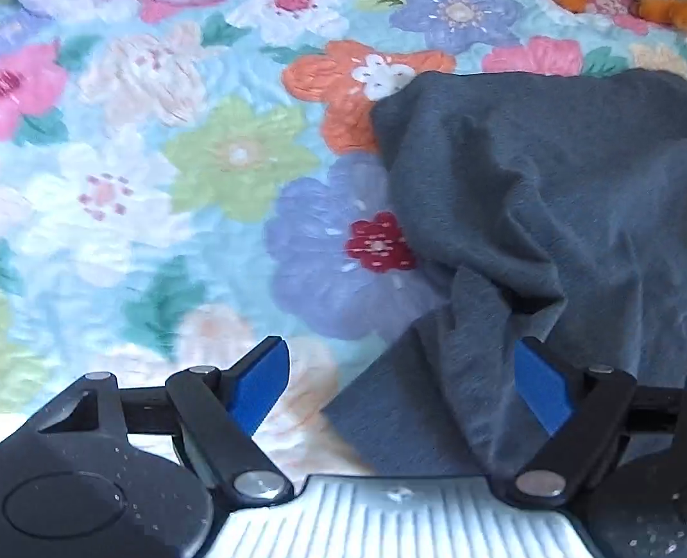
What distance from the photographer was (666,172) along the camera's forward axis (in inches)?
13.30

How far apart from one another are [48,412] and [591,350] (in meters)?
0.277

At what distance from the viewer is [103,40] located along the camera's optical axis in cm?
42.6

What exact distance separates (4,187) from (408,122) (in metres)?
0.346

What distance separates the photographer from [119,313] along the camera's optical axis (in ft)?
0.940

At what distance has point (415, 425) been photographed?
24.1 centimetres

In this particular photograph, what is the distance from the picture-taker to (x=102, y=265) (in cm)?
30.5

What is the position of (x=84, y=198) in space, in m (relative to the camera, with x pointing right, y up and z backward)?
(-0.206, 0.058, -0.336)

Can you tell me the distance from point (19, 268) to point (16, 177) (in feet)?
0.319

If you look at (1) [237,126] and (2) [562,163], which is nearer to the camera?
(2) [562,163]

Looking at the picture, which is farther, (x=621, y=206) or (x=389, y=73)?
(x=389, y=73)

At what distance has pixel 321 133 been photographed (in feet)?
1.226

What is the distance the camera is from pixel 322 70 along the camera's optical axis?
1.246 feet

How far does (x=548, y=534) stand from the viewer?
0.051 metres

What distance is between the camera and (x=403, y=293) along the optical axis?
0.298 m

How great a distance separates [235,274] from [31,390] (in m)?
0.162

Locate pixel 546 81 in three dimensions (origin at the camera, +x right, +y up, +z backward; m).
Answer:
(0.191, 0.186, -0.398)

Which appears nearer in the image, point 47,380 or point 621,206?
point 47,380

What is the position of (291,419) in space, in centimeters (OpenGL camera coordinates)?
(-3.0, -7.8, -25.8)

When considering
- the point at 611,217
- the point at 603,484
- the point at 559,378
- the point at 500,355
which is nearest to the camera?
the point at 603,484

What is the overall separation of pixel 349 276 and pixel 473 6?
0.361 meters

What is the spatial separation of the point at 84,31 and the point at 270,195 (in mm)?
349

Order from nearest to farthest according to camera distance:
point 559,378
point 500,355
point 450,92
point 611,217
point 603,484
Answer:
point 603,484 < point 559,378 < point 500,355 < point 611,217 < point 450,92
